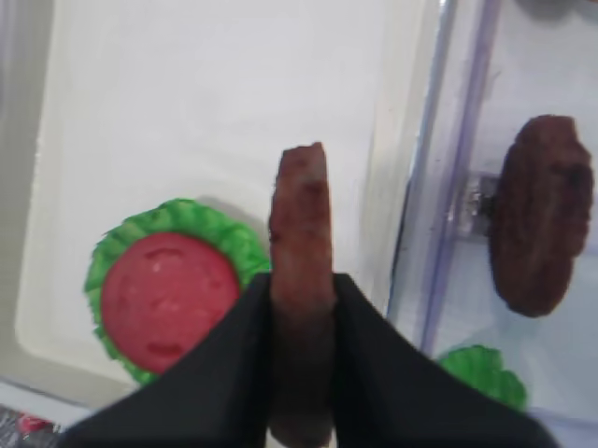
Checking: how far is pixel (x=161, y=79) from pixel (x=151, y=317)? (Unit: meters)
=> 0.148 meters
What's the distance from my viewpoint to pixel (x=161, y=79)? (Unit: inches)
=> 11.5 inches
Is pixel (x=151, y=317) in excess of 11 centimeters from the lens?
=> yes
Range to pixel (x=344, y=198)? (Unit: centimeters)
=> 27.5 centimeters
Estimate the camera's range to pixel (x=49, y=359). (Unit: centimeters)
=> 32.6 centimeters
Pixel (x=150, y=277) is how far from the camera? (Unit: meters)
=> 0.264 meters
